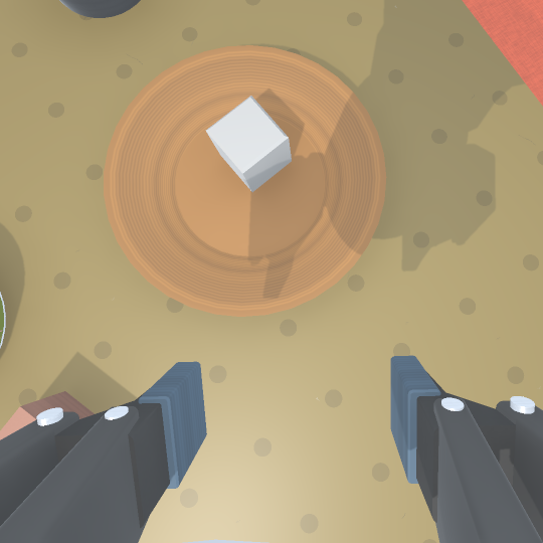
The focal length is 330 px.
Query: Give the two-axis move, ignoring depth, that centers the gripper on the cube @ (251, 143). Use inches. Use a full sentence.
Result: The in-plane displacement between the gripper axis and the cube @ (251, 143) amounts to 1.0in left and 3.7in up.
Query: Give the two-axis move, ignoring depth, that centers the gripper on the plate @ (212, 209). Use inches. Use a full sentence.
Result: The in-plane displacement between the gripper axis and the plate amounts to 2.1in left and 2.5in up.
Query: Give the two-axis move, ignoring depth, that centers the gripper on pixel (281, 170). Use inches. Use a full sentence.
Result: The in-plane displacement between the gripper axis and pixel (281, 170) amounts to 0.6in left and 3.4in up.
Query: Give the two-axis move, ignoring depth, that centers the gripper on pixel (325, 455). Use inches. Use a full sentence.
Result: The in-plane displacement between the gripper axis and pixel (325, 455) amounts to 0.4in right and 2.7in down.
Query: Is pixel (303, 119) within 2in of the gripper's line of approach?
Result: no
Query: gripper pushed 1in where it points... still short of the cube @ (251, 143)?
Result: yes
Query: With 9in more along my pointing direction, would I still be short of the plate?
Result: no
